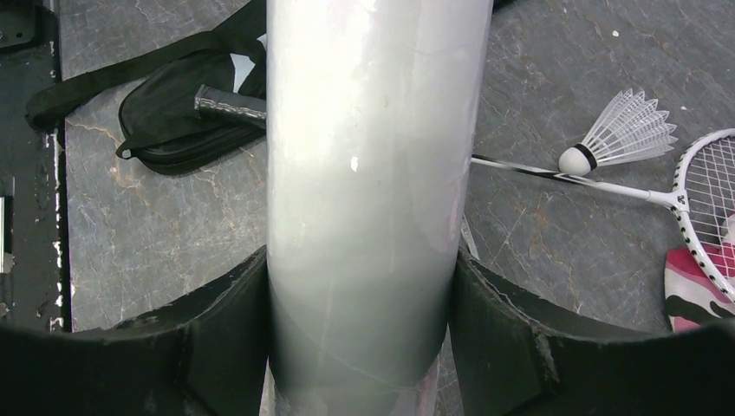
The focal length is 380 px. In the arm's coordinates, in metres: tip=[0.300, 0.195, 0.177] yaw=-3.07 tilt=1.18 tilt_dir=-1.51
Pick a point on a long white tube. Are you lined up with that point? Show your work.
Long white tube: at (376, 61)
Going straight down, the gripper lands at: (361, 251)
Gap right in the image ≈ 0.003 m
Gap up in the image ≈ 0.031 m
Image right, in the arm's axes = (cos(yaw), sin(yaw)) = (cos(-3.07), sin(-3.07)) = (-0.997, -0.072)
Image up, in the arm's axes = (-sin(yaw), cos(yaw)) = (0.072, -0.997)
Move = gap right * image right + gap up * image up = 0.003 * (-0.997, -0.072) + 0.031 * (0.072, -0.997) = (-0.001, -0.031) m
New position = tip + move = (0.300, 0.195) + (-0.001, -0.031) = (0.299, 0.164) m
Distance to move = sqrt((-0.001)^2 + (-0.031)^2) = 0.031 m
Lined up (within 0.02 m)? 0.031 >= 0.02, so no
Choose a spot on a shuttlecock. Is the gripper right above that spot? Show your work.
Shuttlecock: at (628, 136)
Going straight down, the gripper lands at: (361, 251)
Gap right in the image ≈ 0.217 m
Gap up in the image ≈ 0.116 m
Image right, in the arm's axes = (cos(yaw), sin(yaw)) = (cos(-3.07), sin(-3.07)) = (-0.997, -0.072)
Image up, in the arm's axes = (-sin(yaw), cos(yaw)) = (0.072, -0.997)
Move = gap right * image right + gap up * image up = 0.217 * (-0.997, -0.072) + 0.116 * (0.072, -0.997) = (-0.208, -0.131) m
New position = tip + move = (0.300, 0.195) + (-0.208, -0.131) = (0.092, 0.064) m
Distance to move = sqrt((-0.208)^2 + (-0.131)^2) = 0.246 m
Lined up (within 0.02 m)? 0.246 >= 0.02, so no
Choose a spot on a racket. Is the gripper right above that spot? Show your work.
Racket: at (700, 198)
Going straight down, the gripper lands at: (361, 251)
Gap right in the image ≈ 0.295 m
Gap up in the image ≈ 0.074 m
Image right, in the arm's axes = (cos(yaw), sin(yaw)) = (cos(-3.07), sin(-3.07)) = (-0.997, -0.072)
Image up, in the arm's axes = (-sin(yaw), cos(yaw)) = (0.072, -0.997)
Move = gap right * image right + gap up * image up = 0.295 * (-0.997, -0.072) + 0.074 * (0.072, -0.997) = (-0.289, -0.095) m
New position = tip + move = (0.300, 0.195) + (-0.289, -0.095) = (0.011, 0.100) m
Distance to move = sqrt((-0.289)^2 + (-0.095)^2) = 0.304 m
Lined up (within 0.02 m)? 0.304 >= 0.02, so no
